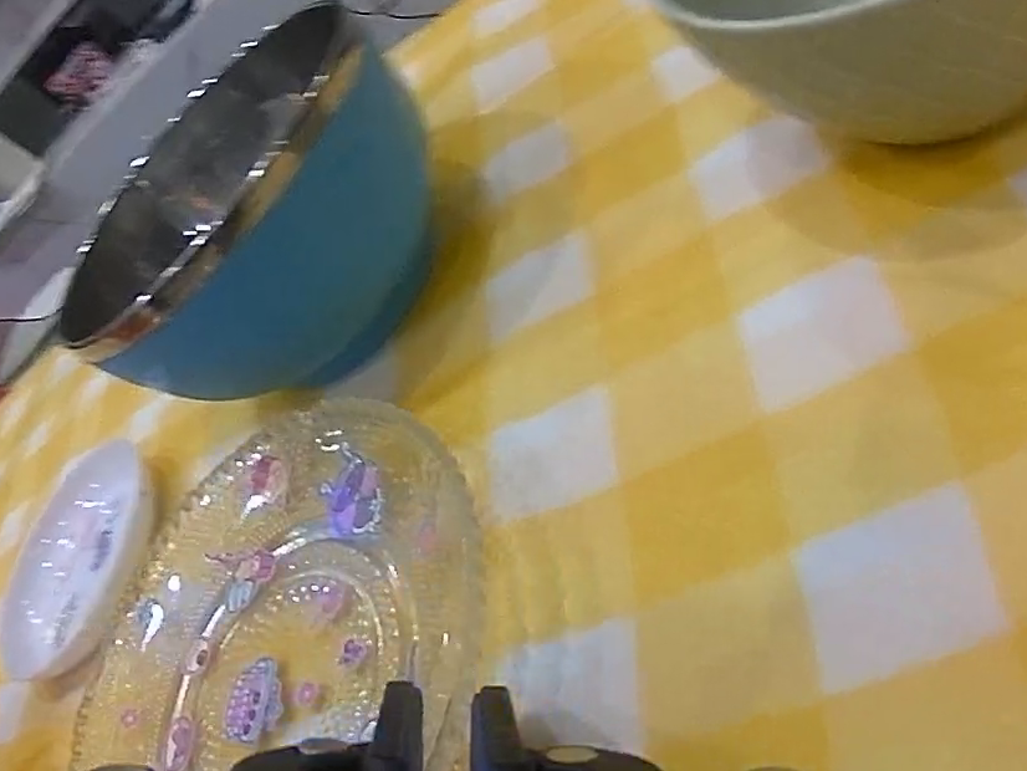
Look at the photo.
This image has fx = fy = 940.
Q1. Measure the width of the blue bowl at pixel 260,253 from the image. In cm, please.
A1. Best guess: 10.5cm.

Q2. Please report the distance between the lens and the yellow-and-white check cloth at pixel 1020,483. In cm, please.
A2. Around 12.4cm.

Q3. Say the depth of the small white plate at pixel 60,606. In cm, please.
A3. 32.6cm or so.

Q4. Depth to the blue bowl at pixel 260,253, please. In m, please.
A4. 0.212m or so.

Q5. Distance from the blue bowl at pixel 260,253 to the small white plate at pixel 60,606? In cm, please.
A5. 18.2cm or so.

